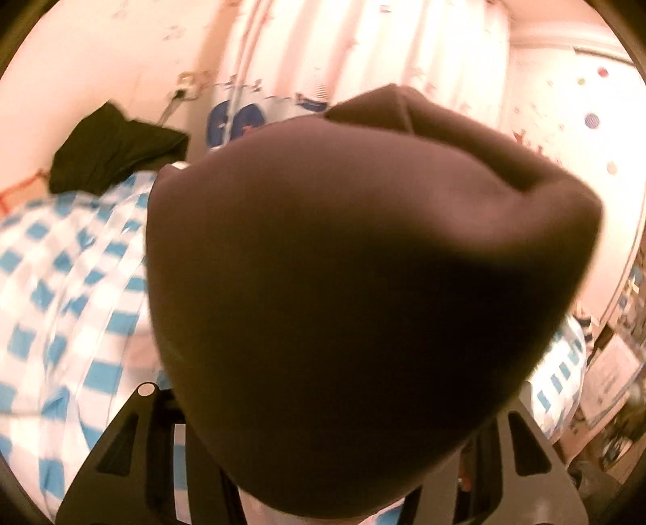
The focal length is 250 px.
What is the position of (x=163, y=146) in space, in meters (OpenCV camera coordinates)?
(-0.578, -0.425, 0.704)

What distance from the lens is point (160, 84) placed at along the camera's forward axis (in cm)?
78.0

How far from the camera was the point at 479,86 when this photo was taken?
3.561 feet

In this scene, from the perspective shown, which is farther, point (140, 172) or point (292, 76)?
point (292, 76)

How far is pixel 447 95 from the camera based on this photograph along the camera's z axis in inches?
42.82

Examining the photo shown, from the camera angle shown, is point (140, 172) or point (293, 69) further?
point (293, 69)

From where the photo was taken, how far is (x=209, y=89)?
899 mm

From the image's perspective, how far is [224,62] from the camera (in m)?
0.74

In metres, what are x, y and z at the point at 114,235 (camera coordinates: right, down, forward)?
(-0.487, -0.063, 0.434)

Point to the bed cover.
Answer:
(61, 283)

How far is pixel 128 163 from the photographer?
59.2 centimetres

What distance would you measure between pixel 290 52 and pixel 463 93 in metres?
1.07

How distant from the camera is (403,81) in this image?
1.01 meters

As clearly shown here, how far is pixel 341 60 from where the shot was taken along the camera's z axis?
91.2cm

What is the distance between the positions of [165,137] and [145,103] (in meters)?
0.39

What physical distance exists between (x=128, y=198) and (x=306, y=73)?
3.082ft

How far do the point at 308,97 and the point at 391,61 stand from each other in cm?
50.6

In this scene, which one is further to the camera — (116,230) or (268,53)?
(268,53)
